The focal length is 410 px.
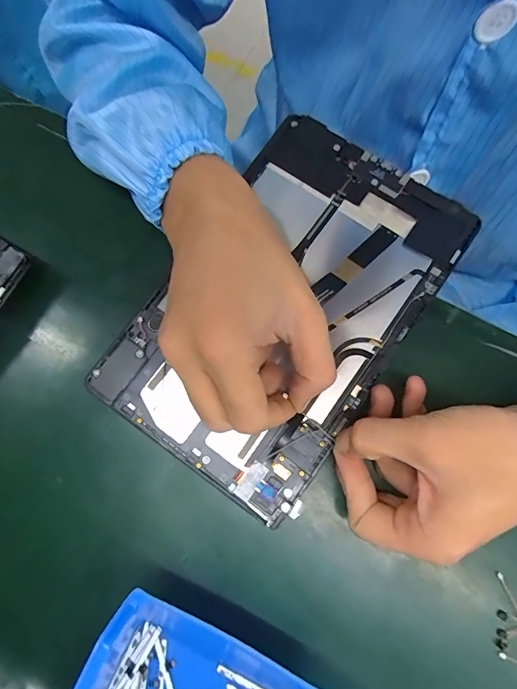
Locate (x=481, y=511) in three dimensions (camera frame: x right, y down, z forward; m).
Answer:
(0.105, 0.079, 0.192)

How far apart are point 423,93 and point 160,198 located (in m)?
0.168

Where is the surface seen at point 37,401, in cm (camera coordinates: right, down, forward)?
(-15.4, 4.0, 28.6)

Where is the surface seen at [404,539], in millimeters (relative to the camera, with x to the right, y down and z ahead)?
(75, 100, 210)

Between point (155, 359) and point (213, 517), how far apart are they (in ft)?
0.364

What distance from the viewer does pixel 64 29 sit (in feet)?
0.840

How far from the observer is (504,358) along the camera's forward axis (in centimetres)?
28.1

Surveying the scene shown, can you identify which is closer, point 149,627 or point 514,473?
point 514,473

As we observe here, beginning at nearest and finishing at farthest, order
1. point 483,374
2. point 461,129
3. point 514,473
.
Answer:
1. point 514,473
2. point 461,129
3. point 483,374

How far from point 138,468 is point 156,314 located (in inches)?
4.27

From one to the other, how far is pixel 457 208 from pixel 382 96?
0.286ft

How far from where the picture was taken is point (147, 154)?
23.1cm

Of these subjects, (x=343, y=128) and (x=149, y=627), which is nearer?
(x=149, y=627)

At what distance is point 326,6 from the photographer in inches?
9.73

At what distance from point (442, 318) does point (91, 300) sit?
0.823ft

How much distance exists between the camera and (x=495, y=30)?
20.3 centimetres

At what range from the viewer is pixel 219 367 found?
18.5 centimetres

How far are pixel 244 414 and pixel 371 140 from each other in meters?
0.224

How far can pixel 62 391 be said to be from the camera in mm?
289

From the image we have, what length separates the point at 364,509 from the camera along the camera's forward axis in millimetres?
229

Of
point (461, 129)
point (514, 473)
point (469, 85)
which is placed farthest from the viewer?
point (461, 129)

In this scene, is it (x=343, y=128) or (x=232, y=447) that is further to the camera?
(x=343, y=128)

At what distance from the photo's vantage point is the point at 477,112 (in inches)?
9.68
